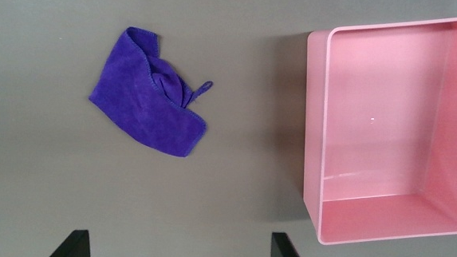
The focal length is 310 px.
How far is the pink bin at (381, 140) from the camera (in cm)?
47.2
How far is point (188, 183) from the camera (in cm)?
54.8
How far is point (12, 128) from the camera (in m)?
0.507
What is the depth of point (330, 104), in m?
0.502
